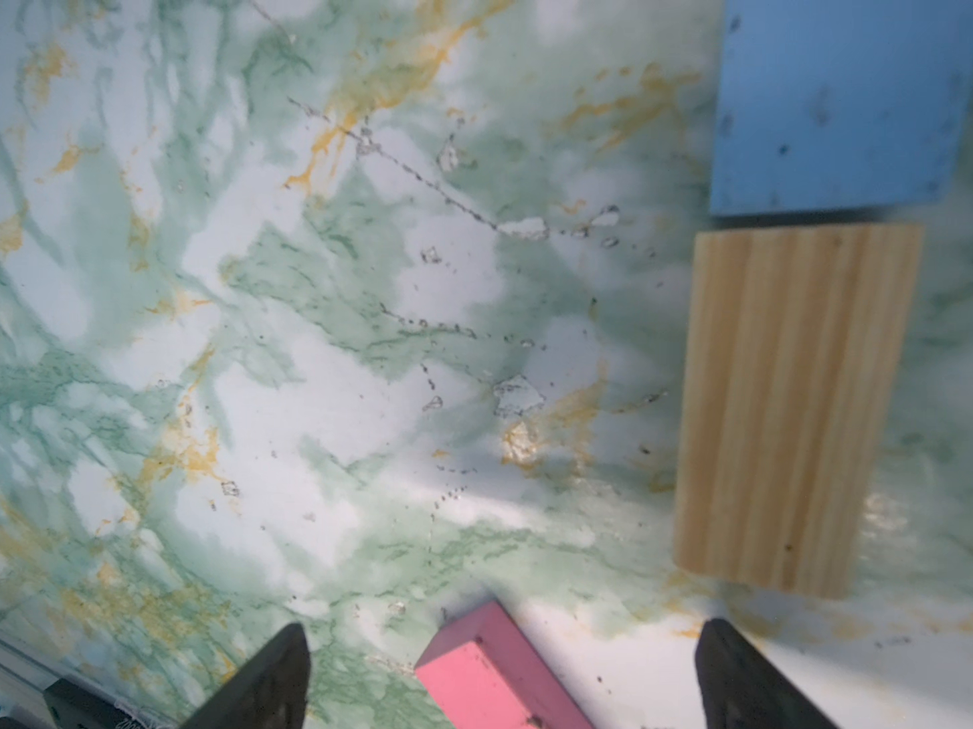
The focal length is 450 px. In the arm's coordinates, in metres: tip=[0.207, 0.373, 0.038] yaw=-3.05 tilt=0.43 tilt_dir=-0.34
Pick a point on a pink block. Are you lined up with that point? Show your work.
Pink block: pixel (512, 703)
Where the gripper would land: (534, 566)
Error right in the image ~ -0.001 m
Error up in the image ~ -0.030 m
Image right, in the arm's axes = (cos(yaw), sin(yaw)) = (cos(-3.05), sin(-3.05)) = (-0.996, -0.091)
Image up, in the arm's axes = (-sin(yaw), cos(yaw)) = (0.091, -0.996)
Move = error right * image right + error up * image up = -0.001 * (-0.996, -0.091) + (-0.030) * (0.091, -0.996) = (-0.002, 0.030) m
Target = tip + move = (0.207, 0.373) + (-0.002, 0.030) = (0.205, 0.403) m
Distance to move = sqrt((-0.002)**2 + 0.030**2) = 0.030 m
Lined up (within 0.02 m)? 0.030 >= 0.02, so no
